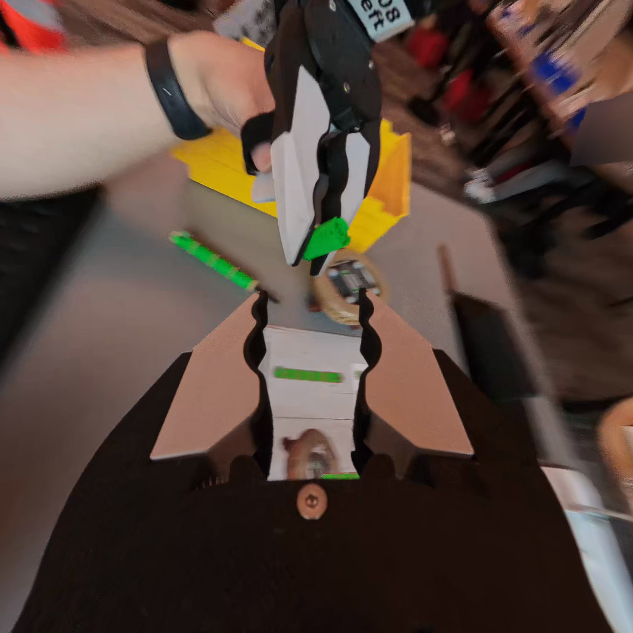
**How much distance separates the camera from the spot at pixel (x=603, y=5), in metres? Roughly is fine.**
4.35 m, roughly.

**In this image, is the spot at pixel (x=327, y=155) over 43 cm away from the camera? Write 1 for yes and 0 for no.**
0

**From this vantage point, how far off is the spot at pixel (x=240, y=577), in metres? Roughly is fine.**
About 0.04 m from the camera.

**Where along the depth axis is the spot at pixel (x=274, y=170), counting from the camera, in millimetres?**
144 mm or so.

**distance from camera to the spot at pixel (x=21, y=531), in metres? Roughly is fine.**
Estimated at 0.18 m.

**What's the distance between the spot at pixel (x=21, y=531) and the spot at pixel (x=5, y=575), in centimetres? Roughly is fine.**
Roughly 2 cm in a straight line.

